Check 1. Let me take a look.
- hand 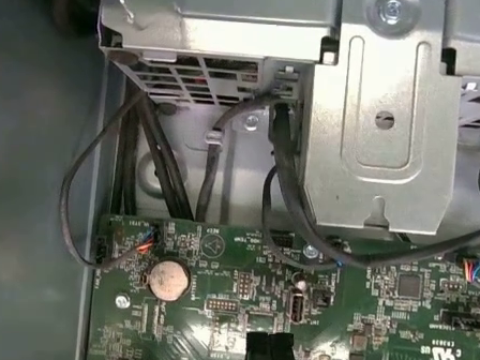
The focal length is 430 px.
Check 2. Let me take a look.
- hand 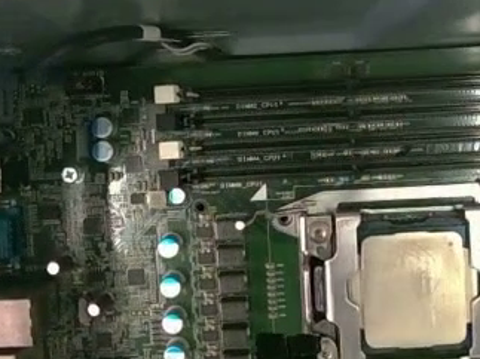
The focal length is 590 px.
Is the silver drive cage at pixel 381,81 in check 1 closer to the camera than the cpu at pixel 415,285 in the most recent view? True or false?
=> true
